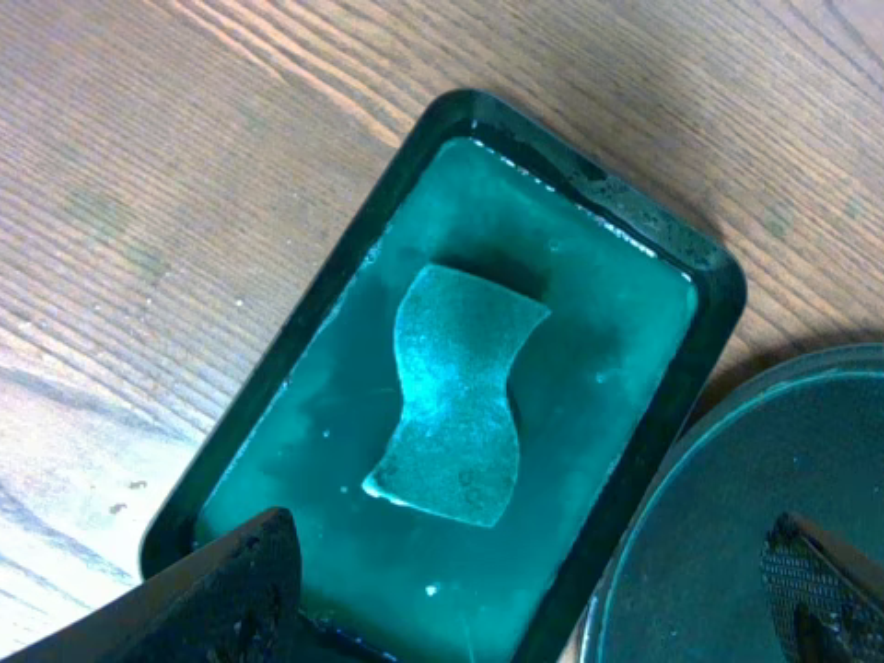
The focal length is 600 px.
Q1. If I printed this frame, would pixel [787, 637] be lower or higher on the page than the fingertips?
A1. lower

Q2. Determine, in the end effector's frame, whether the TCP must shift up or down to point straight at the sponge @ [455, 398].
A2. down

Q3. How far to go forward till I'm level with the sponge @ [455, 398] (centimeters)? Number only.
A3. 17.8

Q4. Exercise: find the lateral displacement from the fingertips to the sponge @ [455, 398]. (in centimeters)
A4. left: 3.7

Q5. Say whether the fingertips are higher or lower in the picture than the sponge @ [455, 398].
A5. lower

